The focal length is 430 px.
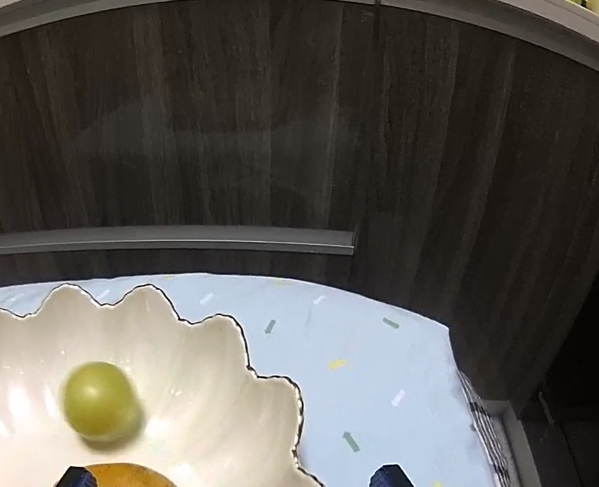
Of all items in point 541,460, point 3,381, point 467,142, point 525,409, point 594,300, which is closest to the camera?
point 3,381

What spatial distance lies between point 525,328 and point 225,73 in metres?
0.613

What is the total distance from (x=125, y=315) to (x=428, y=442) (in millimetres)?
214

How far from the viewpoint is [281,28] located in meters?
0.455

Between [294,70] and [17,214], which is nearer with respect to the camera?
[294,70]

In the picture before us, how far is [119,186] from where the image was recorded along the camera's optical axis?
1.791 feet

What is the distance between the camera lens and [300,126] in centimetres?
51.9

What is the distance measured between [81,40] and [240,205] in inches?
11.91

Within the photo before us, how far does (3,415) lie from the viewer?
222 mm

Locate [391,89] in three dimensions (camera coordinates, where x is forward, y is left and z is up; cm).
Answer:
(49.3, -11.3, 19.0)

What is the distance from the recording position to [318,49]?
470 mm

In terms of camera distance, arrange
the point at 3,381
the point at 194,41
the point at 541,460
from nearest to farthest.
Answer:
the point at 3,381 < the point at 194,41 < the point at 541,460

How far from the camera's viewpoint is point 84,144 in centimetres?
51.0

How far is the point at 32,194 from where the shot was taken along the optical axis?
1.761 ft

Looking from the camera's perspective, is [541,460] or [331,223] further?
[541,460]

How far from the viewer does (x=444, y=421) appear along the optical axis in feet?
0.855

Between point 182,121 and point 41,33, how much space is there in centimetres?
22.1

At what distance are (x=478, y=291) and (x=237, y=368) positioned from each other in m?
0.520

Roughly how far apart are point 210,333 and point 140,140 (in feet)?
1.184

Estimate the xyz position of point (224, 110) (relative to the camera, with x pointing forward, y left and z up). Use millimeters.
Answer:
(504, 85, 165)

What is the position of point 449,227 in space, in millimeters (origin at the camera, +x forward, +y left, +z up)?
(588, -210, 31)

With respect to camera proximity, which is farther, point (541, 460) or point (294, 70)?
point (541, 460)

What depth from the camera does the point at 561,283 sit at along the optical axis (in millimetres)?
626
